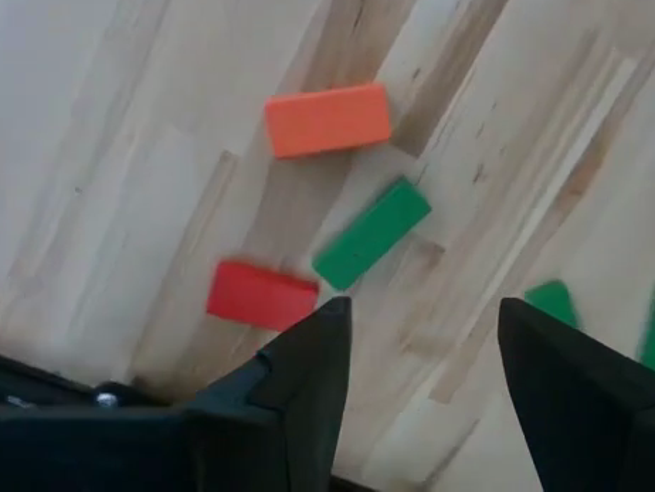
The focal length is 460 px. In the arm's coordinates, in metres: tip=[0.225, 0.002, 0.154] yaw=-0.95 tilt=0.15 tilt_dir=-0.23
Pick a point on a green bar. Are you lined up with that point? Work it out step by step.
Green bar: at (372, 233)
Where the gripper would land: (378, 206)
Gap right in the image ≈ -0.005 m
Gap up in the image ≈ -0.015 m
Image right, in the arm's axes = (cos(yaw), sin(yaw)) = (cos(-0.95), sin(-0.95)) = (0.582, -0.813)
Image up, in the arm's axes = (-sin(yaw), cos(yaw)) = (0.813, 0.582)
Move = gap right × image right + gap up × image up = -0.005 × (0.582, -0.813) + (-0.015) × (0.813, 0.582) = (-0.015, -0.005) m
Target = tip + move = (0.225, 0.002) + (-0.015, -0.005) = (0.210, -0.003) m
Length of the move = √((-0.015)² + (-0.005)²) = 0.016 m
Lined up (within 0.02 m)? 0.016 < 0.02, so yes
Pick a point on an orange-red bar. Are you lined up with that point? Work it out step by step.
Orange-red bar: at (328, 118)
Where the gripper would land: (378, 206)
Gap right in the image ≈ -0.027 m
Gap up in the image ≈ 0.050 m
Image right, in the arm's axes = (cos(yaw), sin(yaw)) = (cos(-0.95), sin(-0.95)) = (0.582, -0.813)
Image up, in the arm's axes = (-sin(yaw), cos(yaw)) = (0.813, 0.582)
Move = gap right × image right + gap up × image up = -0.027 × (0.582, -0.813) + 0.050 × (0.813, 0.582) = (0.025, 0.051) m
Target = tip + move = (0.225, 0.002) + (0.025, 0.051) = (0.250, 0.053) m
Length of the move = √(0.025² + 0.051²) = 0.057 m
Lined up (within 0.02 m)? 0.057 ≥ 0.02, so no
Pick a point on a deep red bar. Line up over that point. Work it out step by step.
Deep red bar: at (262, 294)
Where the gripper would land: (378, 206)
Gap right in the image ≈ -0.069 m
Gap up in the image ≈ -0.050 m
Image right, in the arm's axes = (cos(yaw), sin(yaw)) = (cos(-0.95), sin(-0.95)) = (0.582, -0.813)
Image up, in the arm's axes = (-sin(yaw), cos(yaw)) = (0.813, 0.582)
Move = gap right × image right + gap up × image up = -0.069 × (0.582, -0.813) + (-0.050) × (0.813, 0.582) = (-0.081, 0.027) m
Target = tip + move = (0.225, 0.002) + (-0.081, 0.027) = (0.144, 0.029) m
Length of the move = √((-0.081)² + 0.027²) = 0.085 m
Lined up already (within 0.02 m)? 0.085 ≥ 0.02, so no
